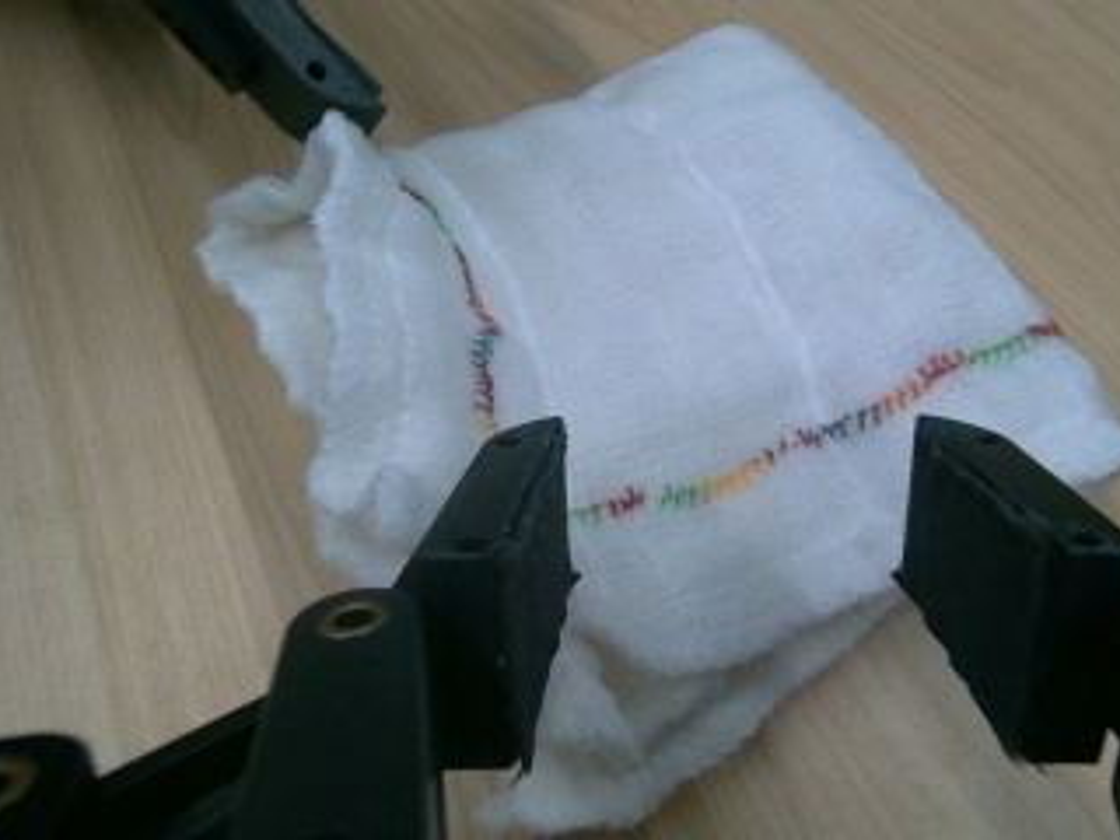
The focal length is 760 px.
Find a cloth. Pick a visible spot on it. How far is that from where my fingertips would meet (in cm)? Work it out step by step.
Where the fingertips would meet: pixel (734, 464), depth ≈ 11.2 cm
Cloth: pixel (666, 264), depth ≈ 14.7 cm
Ahead = object depth - fingertip depth = 14.7 - 11.2 = 3.5 cm
Right of the fingertips ≈ -1.0 cm
Down from the fingertips ≈ -3.6 cm
Total distance = √(ahead² + right² + down²) = √(3.5² + (-1.0)² + (-3.6)²) = 5.1 cm
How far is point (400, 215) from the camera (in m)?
0.131
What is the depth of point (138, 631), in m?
0.128
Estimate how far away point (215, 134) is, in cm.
19.3
